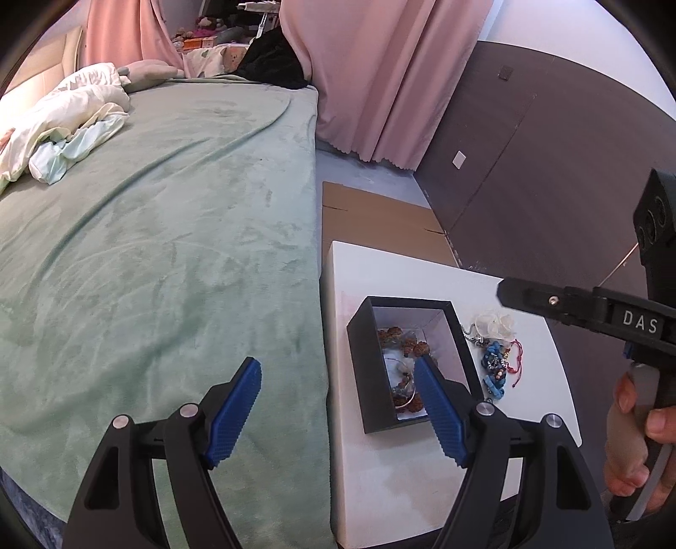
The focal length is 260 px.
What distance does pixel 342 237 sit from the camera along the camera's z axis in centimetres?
109.1

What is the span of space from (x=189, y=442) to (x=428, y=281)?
36.5 cm

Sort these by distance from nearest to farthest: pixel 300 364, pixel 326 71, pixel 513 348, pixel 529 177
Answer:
pixel 300 364
pixel 513 348
pixel 529 177
pixel 326 71

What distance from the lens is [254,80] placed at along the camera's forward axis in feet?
3.11

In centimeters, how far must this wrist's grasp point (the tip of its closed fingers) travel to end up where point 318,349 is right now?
13.7

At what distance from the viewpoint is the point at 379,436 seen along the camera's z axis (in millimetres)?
215

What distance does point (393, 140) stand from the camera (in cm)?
146.2

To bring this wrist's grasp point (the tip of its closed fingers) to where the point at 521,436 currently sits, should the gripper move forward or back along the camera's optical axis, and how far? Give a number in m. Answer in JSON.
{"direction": "back", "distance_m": 0.072}

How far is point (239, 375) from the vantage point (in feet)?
0.32

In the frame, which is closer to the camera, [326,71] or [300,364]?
[300,364]

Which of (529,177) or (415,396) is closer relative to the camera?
(415,396)

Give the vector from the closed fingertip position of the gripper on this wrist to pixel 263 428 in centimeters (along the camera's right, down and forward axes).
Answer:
(-6.4, 8.6, 6.3)

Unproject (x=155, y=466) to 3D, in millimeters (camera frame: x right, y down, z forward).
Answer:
(-156, 151, 139)

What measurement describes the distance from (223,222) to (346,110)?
1.42 metres

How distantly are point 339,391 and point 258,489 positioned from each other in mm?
122

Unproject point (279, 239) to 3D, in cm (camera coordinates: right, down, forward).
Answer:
(-7.9, -6.7, 33.7)

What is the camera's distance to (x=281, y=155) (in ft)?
1.63

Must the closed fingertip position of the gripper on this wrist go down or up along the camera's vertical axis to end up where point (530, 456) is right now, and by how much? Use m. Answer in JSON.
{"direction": "down", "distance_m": 0.020}

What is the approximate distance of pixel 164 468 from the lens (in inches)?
5.58

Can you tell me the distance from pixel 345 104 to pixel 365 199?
0.64m

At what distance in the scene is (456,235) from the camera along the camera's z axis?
1.25 metres

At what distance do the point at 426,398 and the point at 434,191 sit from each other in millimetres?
1625

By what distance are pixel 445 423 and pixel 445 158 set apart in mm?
1653

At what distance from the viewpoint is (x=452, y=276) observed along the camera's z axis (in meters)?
0.40

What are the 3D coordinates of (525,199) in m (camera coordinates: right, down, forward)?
(0.758, -0.363, 0.799)

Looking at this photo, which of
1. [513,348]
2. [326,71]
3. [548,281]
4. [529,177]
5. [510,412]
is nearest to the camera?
[510,412]

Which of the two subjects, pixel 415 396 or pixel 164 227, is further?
pixel 164 227
